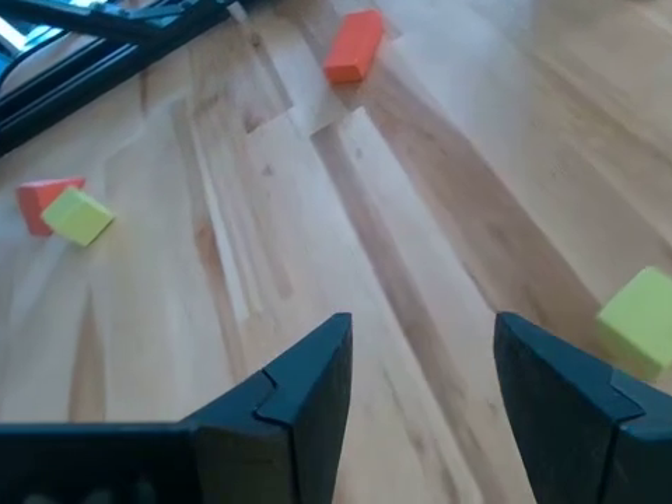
### Please report the left/right offset of the light green block at pixel (654, 317) from the gripper.
Right by 9.3 centimetres

### What is the Euclidean distance from the gripper fingertips to the red block at pixel (353, 51)?
29.1 centimetres

### Looking down the gripper's axis, how far ahead of the tips is the light green block at pixel (654, 317)?
5.9 centimetres

